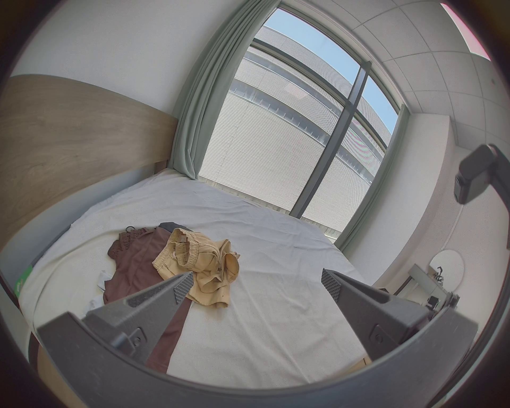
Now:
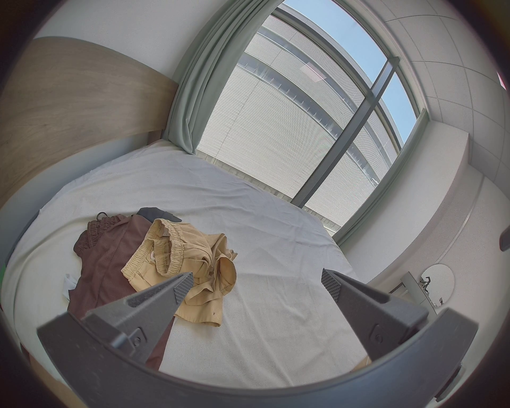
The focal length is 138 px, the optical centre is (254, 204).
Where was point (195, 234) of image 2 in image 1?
[205, 238]
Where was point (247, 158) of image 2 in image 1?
[244, 179]
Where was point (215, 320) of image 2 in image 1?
[224, 300]
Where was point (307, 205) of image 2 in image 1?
[304, 216]
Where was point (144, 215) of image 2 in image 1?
[164, 227]
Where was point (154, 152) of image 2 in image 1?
[163, 179]
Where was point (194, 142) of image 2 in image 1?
[196, 169]
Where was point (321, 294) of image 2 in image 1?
[320, 288]
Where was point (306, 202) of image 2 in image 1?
[304, 212]
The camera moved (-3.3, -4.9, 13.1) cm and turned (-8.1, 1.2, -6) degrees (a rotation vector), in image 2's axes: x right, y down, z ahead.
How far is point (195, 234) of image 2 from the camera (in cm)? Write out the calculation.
In image 1: (205, 238)
Lens distortion: small
Without the rotation = (205, 238) rotated by (8.1, -1.2, 6) degrees = (201, 213)
Parallax in y = 213 - 234 = -21 px
Pixels from centre = 213 - 204 = 9 px
Depth = (focal length × move down - pixels from centre × move ahead) / parallax = (138 × (-4.9) - 9 × 13.1) / (-21) = (-676.2 - 117.9) / (-21) = -794.1 / (-21) = 37.8 cm
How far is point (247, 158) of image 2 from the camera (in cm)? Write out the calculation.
In image 1: (244, 179)
Lens distortion: small
Without the rotation = (244, 179) rotated by (8.1, -1.2, 6) degrees = (244, 157)
Parallax in x = 244 - 247 = -3 px, too small to triangulate
Depth by eye ≈ 133.9 cm
